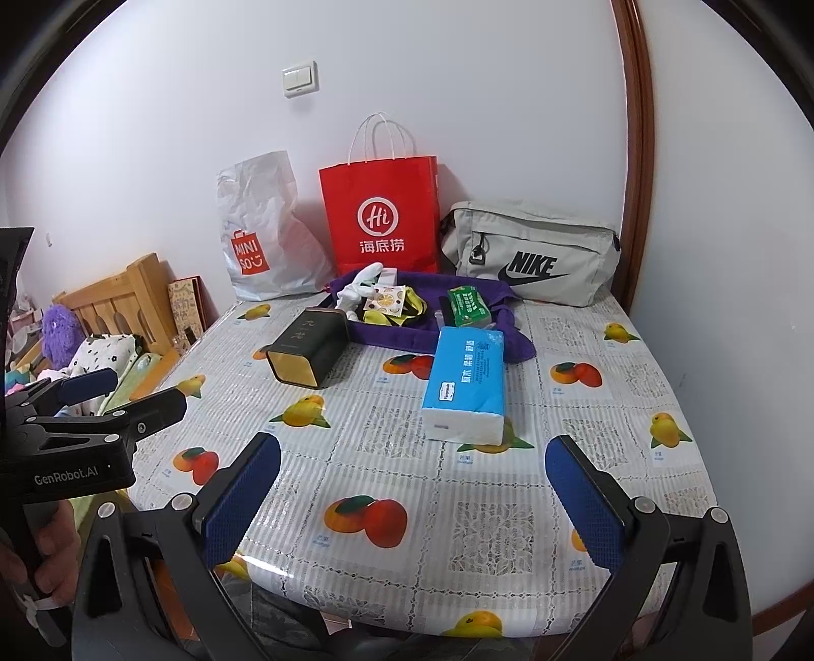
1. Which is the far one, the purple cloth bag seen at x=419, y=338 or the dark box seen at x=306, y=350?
The purple cloth bag.
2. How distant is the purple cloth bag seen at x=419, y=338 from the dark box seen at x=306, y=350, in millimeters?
170 millimeters.
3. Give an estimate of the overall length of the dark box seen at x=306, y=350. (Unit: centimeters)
14.3 centimeters.
